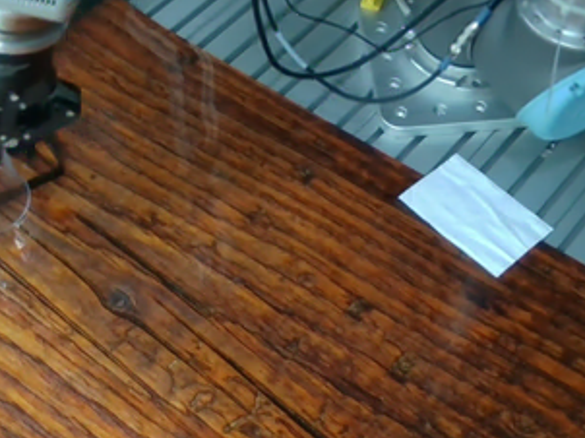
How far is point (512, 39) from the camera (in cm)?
86.3
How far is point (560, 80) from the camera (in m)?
0.84
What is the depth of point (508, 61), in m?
0.88
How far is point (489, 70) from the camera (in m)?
0.91
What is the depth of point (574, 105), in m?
0.86
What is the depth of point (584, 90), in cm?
83.6
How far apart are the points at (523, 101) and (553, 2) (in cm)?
10.3
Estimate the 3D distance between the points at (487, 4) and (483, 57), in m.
0.05
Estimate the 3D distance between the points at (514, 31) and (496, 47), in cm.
3.5
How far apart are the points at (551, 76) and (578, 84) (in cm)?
2.8
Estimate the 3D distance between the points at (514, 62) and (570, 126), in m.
0.09
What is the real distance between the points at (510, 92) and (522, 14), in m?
0.08
